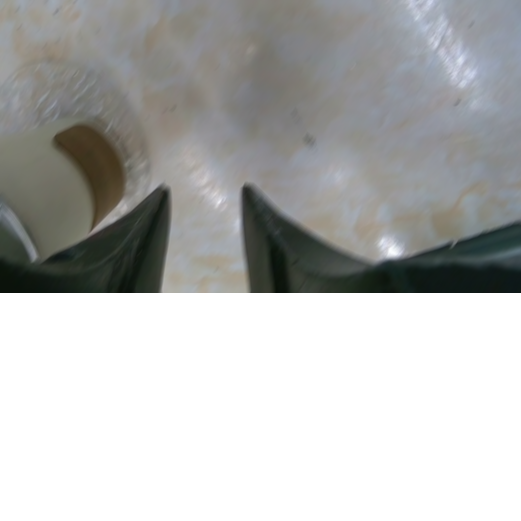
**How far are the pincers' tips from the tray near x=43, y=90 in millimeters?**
Approximately 128 mm

